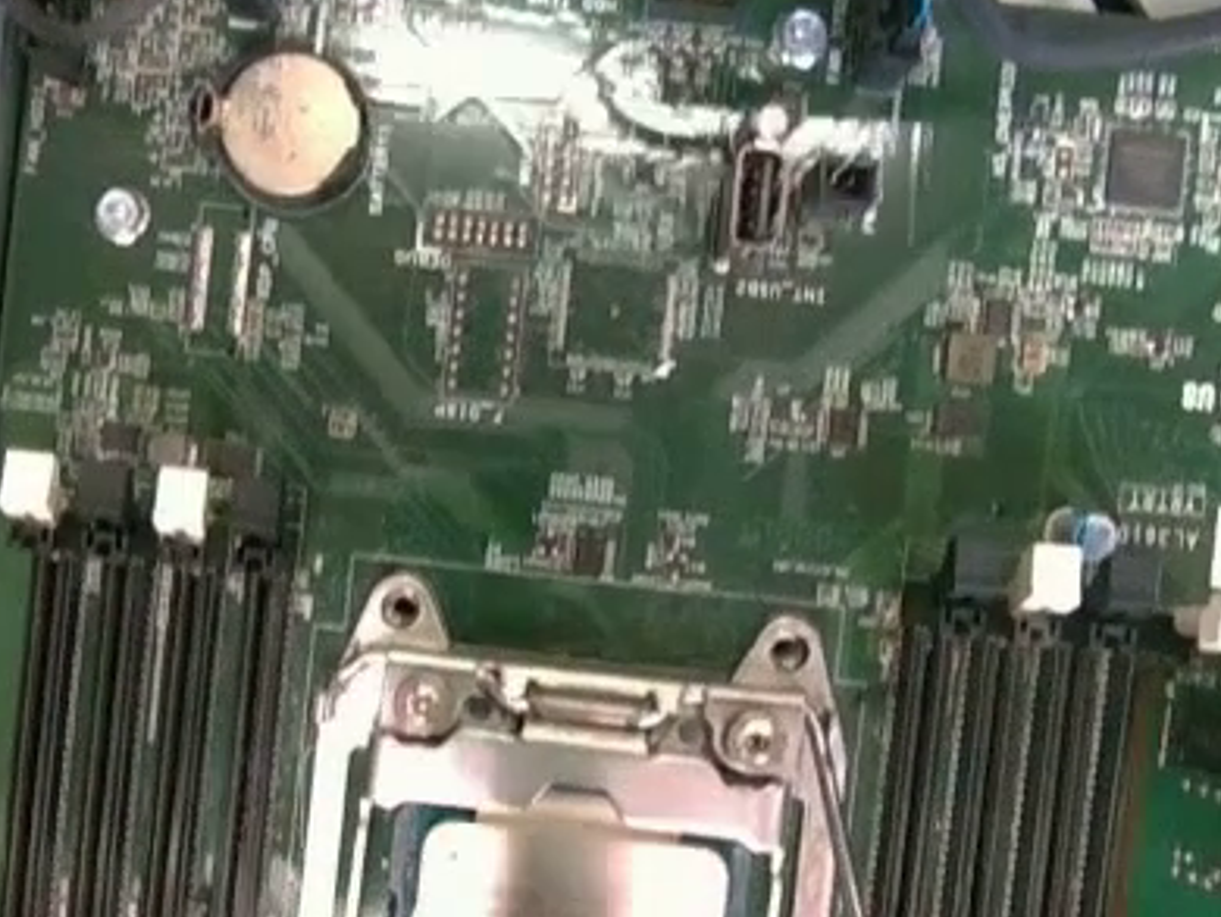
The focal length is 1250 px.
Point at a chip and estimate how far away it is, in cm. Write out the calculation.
Location: (1147, 161)
Edges: (1105, 166), (1183, 175)
Span in pixels = √((1183 − 1105)² + (175 − 166)²) = 79 px
True span ≈ 1.1 cm
Depth = focal length × true span / span in pixels = 1250 × 1.1 / 79 = 17.4 cm
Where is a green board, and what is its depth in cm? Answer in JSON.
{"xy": [630, 442], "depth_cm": 17.9}
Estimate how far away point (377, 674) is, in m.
0.175
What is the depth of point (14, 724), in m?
0.178
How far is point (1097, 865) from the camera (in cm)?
17.4
